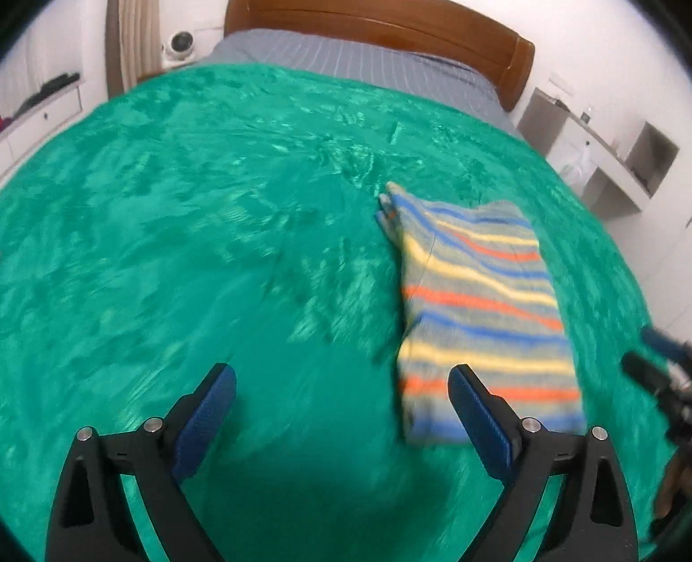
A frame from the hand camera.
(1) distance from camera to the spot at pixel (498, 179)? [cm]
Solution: 43.9
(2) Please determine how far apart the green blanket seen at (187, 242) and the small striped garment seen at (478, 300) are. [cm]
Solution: 24.5
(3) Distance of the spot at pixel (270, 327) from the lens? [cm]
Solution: 17.5
